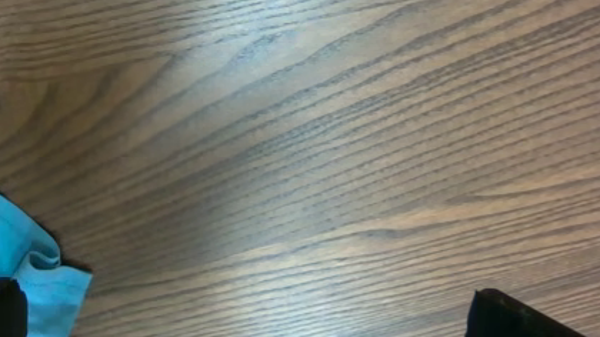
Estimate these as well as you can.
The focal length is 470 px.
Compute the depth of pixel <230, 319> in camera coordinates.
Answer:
28.3 centimeters
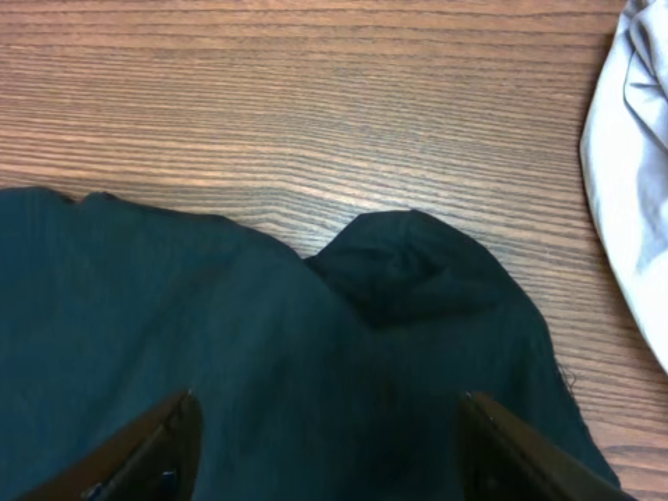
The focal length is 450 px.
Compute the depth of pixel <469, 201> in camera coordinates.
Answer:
23.9 centimeters
